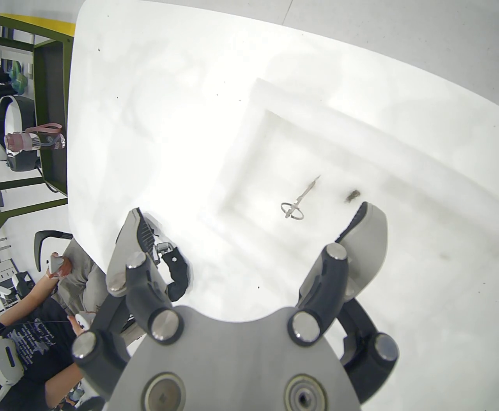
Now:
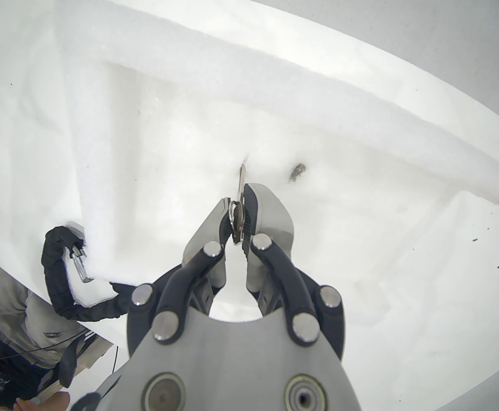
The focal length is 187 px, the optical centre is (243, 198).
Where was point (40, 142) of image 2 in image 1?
[135, 146]
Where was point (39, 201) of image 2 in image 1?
[125, 192]
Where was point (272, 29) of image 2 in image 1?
[345, 65]
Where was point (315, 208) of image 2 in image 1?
hidden
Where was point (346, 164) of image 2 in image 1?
[408, 192]
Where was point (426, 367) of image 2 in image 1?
out of view
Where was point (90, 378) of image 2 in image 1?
hidden
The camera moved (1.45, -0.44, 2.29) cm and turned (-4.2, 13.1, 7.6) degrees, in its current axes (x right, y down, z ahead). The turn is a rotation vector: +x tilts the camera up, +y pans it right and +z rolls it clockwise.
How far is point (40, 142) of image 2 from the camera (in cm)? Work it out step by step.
Match in image 1: (135, 146)
Lens distortion: too large to triangulate
Depth by eye: about 24.0 cm
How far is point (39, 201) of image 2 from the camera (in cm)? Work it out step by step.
Match in image 1: (125, 192)
Lens distortion: too large to triangulate
Depth by eye: about 28.0 cm
